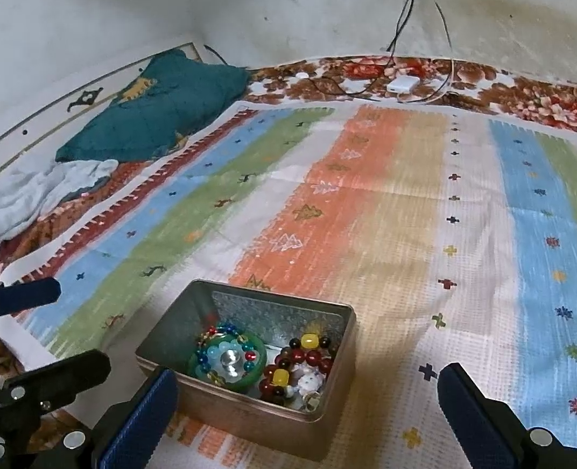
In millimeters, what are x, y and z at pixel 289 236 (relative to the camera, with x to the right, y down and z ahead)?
(1, 2, 412)

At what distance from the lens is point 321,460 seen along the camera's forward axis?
0.613 ft

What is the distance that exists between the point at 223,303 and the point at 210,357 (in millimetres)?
49

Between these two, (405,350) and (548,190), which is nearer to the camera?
(405,350)

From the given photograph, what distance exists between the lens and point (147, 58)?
1.048 m

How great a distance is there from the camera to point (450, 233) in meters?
0.364

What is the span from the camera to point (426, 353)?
23.5cm

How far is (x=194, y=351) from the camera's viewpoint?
0.270 metres

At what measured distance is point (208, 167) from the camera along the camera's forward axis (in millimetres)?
646

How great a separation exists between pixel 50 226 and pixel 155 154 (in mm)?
306

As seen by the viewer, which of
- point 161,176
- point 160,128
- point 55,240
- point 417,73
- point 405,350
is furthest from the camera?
point 417,73

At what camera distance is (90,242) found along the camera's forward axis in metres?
0.489

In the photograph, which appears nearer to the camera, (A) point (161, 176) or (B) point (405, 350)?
(B) point (405, 350)

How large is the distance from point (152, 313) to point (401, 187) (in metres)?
0.372

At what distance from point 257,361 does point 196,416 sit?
0.070 meters

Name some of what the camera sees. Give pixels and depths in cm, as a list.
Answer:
- metal tin box [260,426]: 18.2 cm
- striped cloth [476,229]: 36.1 cm
- teal pillow [164,106]: 83.0 cm
- floral bedspread [529,95]: 71.4 cm

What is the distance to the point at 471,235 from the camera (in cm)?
35.4

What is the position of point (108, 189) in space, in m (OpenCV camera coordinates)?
(-0.406, -0.113, 0.666)
